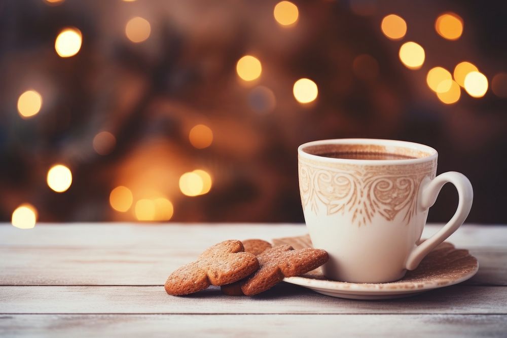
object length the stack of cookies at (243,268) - 101 millimeters
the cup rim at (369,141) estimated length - 91 millimeters
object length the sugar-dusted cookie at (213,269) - 59 millimeters
